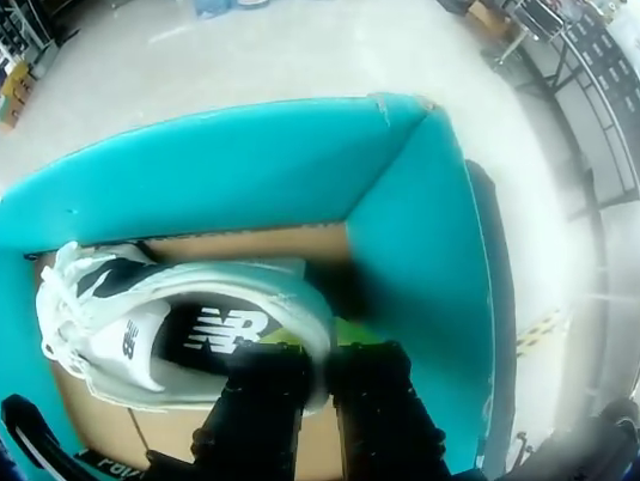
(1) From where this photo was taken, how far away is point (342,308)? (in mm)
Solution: 195 millimeters
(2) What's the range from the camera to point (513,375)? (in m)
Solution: 0.218 meters
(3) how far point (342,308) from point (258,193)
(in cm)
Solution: 12.1 centimeters
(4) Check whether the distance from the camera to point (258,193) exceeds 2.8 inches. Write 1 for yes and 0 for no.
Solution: 1
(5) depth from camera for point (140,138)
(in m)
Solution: 0.063 meters
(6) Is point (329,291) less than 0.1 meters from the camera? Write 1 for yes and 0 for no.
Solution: 0
